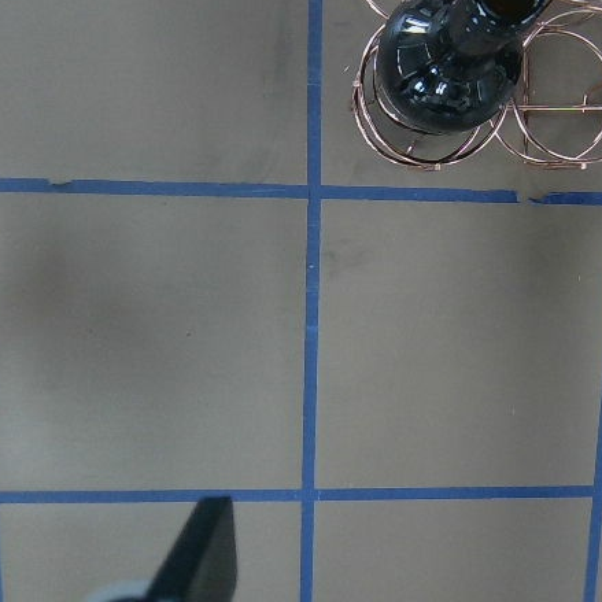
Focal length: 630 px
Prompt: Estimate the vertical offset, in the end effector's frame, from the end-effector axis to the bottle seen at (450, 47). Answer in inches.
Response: 5.6 in up.

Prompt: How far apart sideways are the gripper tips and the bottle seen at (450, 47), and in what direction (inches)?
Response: 0.7 in to the right.

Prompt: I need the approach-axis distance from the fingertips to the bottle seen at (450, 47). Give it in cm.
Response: Approximately 11.8 cm.

